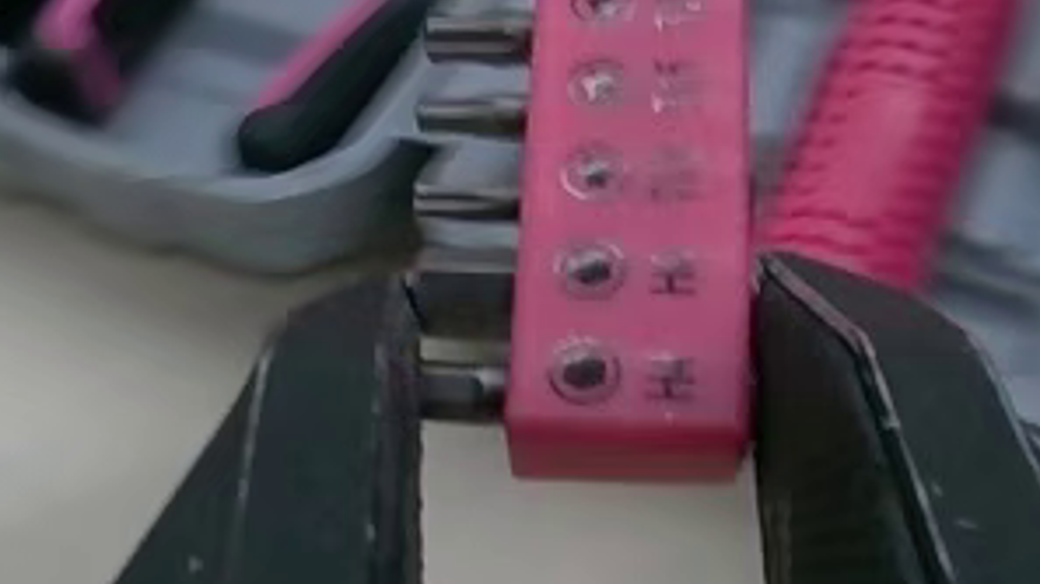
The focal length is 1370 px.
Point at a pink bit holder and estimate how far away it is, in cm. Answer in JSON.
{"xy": [625, 176], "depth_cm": 9.7}
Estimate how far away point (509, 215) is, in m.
0.103
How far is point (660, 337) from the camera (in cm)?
9.1
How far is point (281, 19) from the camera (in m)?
0.206
